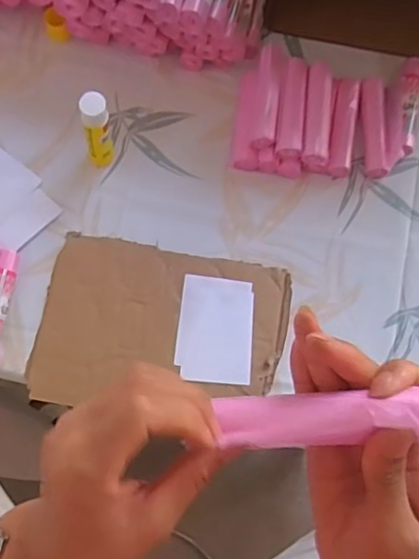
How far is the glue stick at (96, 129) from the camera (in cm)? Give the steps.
Opposite edges: (90, 90), (105, 167)
True size ≈ 8.8 cm
Size in the image = √((105 − 90)² + (167 − 90)²) = 78 px
Focal length ≈ 570 px
Depth = focal length × true size ÷ size in the image = 570 × 8.8 ÷ 78 = 64.3 cm
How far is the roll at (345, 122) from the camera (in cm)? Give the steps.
Opposite edges: (349, 79), (338, 178)
True size ≈ 12.3 cm
Size in the image = √((349 − 338)² + (178 − 79)²) = 100 px
Depth = focal length × true size ÷ size in the image = 570 × 12.3 ÷ 100 = 70.1 cm
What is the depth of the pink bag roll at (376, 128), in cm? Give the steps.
Opposite edges: (370, 77), (376, 178)
True size ≈ 12.5 cm
Size in the image = √((376 − 370)² + (178 − 77)²) = 101 px
Depth = focal length × true size ÷ size in the image = 570 × 12.5 ÷ 101 = 70.5 cm
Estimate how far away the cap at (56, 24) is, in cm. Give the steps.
Opposite edges: (49, 7), (61, 42)
True size ≈ 4.5 cm
Size in the image = √((61 − 49)² + (42 − 7)²) = 37 px
Depth = focal length × true size ÷ size in the image = 570 × 4.5 ÷ 37 = 69.3 cm
